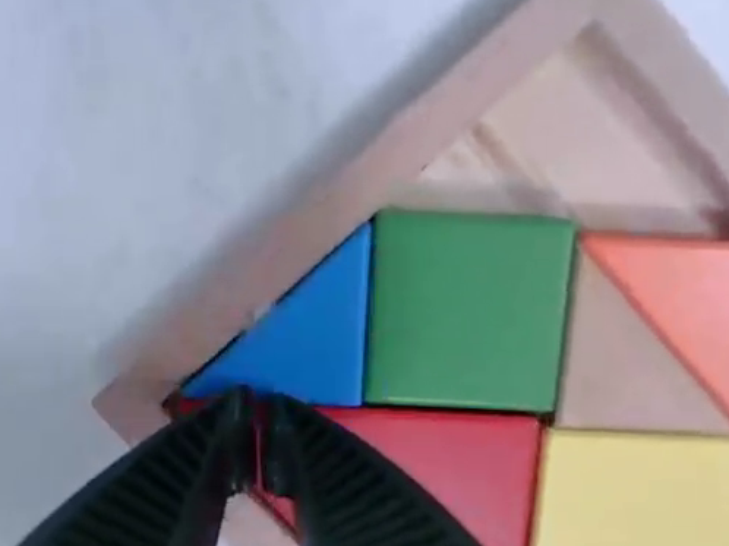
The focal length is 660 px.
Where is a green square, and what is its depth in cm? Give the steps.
Position in the image: (467, 328)
Edges: (371, 305), (564, 316)
Apparent size = √((564 - 371)² + (316 - 305)²) = 193 px
True size ≈ 3.3 cm
Distance from the camera = focal length × true size / apparent size = 660 × 3.3 / 193 = 11.3 cm
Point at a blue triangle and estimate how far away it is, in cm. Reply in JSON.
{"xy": [305, 350], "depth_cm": 11.8}
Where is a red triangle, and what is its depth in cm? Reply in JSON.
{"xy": [681, 284], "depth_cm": 11.4}
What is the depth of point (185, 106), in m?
0.120
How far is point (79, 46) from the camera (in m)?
0.118
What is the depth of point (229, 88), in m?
0.119
